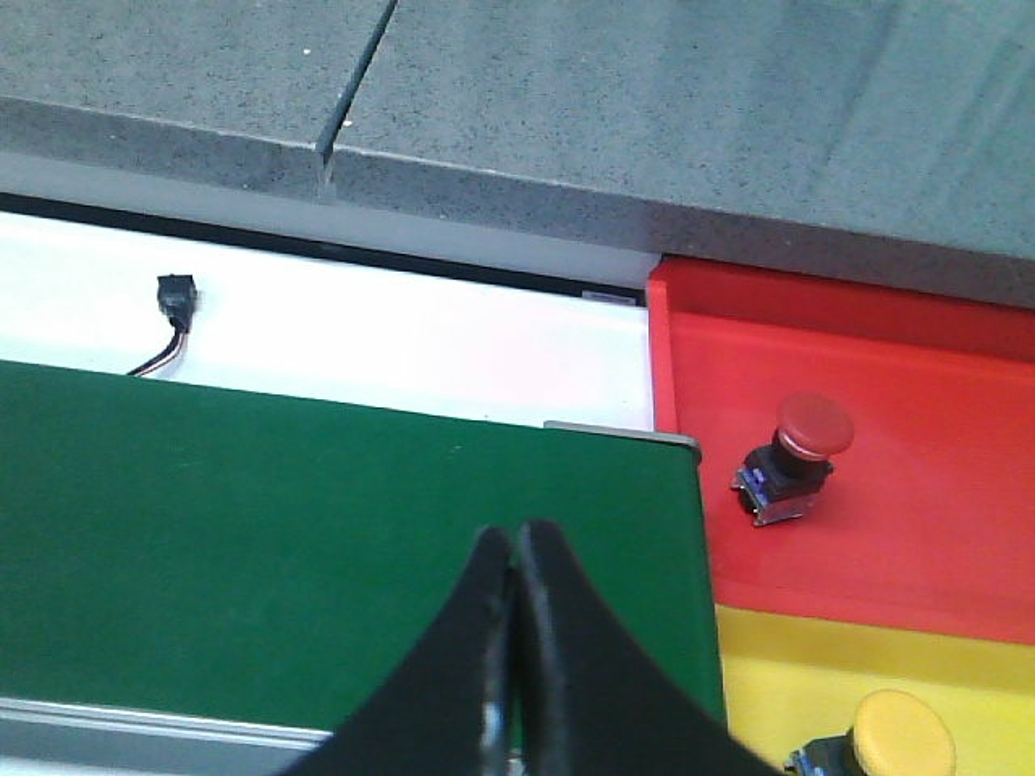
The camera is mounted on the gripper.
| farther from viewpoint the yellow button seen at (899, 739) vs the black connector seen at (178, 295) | The black connector |
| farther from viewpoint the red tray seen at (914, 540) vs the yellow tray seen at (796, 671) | The red tray |
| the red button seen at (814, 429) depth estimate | 39.7 centimetres |
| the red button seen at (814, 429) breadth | 3.6 centimetres |
